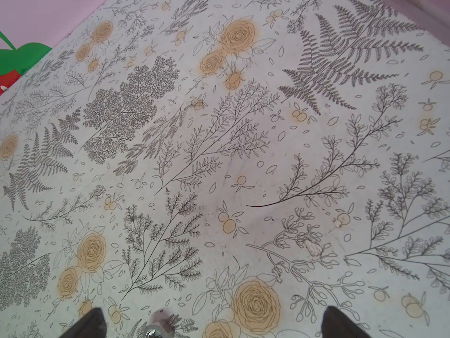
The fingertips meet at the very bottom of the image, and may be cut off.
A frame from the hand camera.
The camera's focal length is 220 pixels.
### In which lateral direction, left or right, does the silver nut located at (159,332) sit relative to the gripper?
left

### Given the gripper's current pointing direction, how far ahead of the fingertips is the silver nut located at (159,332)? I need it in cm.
6.5

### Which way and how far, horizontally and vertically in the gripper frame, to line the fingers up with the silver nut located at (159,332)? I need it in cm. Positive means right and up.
[-5.0, -10.5]

